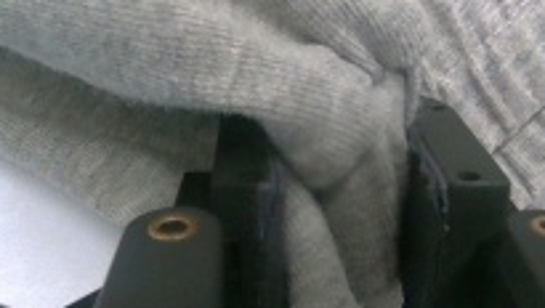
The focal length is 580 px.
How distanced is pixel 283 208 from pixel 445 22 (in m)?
0.042

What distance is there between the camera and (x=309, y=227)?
8.5 cm

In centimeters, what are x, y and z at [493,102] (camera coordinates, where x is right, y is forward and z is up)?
(3.8, 9.8, 0.9)

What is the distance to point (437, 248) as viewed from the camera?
7.6cm

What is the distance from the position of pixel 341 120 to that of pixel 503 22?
0.121 feet

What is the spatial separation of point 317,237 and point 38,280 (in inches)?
2.11

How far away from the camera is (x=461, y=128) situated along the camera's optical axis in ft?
0.287

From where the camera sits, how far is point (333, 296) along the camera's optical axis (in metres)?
0.083

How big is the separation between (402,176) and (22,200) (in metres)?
0.069

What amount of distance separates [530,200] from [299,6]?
0.055 meters

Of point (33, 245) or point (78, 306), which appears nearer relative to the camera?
point (78, 306)

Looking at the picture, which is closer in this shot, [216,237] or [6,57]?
[216,237]

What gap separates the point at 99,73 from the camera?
0.086 meters

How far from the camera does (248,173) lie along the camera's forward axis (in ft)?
0.254

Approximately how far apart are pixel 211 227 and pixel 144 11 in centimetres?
3.0

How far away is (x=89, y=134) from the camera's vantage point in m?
0.097

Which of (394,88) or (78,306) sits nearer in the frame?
(78,306)

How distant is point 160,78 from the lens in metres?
0.082

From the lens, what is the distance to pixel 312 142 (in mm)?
82

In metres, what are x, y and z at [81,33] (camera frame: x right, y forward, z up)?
(-0.026, 0.082, 0.017)

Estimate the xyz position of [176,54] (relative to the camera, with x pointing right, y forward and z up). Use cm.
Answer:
(-1.3, 8.0, 1.3)
